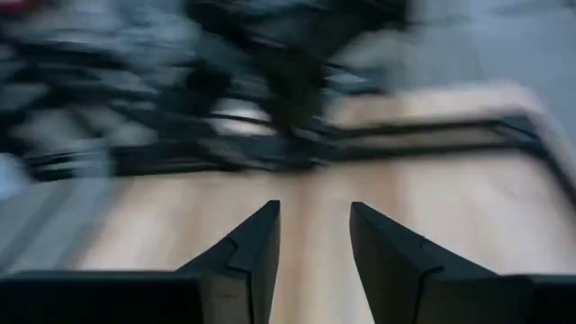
[request] depth from camera for the spot at (x=239, y=262)
[reply] In camera coordinates, the spot at (x=239, y=262) has a depth of 6.2 cm.
[request] Give me the range from the camera to the spot at (x=440, y=276).
[reply] The distance from the camera to the spot at (x=440, y=276) is 5.6 cm.
[request] What is the direct line distance between the spot at (x=239, y=262) and the spot at (x=553, y=45)?
[reply] Measured point to point, the spot at (x=239, y=262) and the spot at (x=553, y=45) are 265.9 cm apart.
